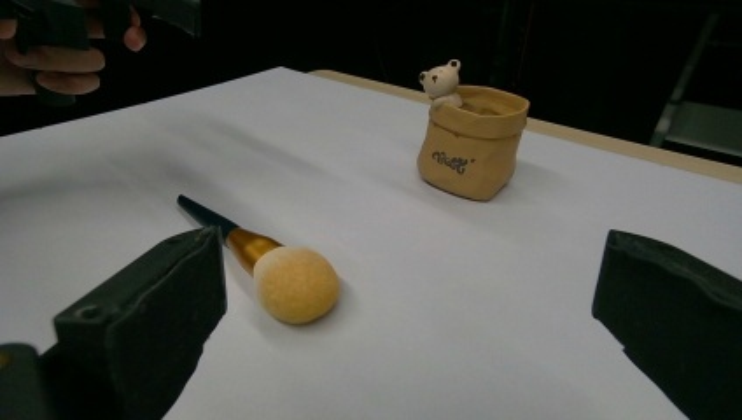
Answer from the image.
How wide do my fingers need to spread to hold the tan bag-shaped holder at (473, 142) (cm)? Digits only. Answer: 7.3
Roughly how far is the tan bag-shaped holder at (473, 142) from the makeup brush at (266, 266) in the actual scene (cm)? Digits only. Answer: 18.0
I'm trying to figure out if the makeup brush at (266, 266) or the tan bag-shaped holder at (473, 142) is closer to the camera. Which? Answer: makeup brush
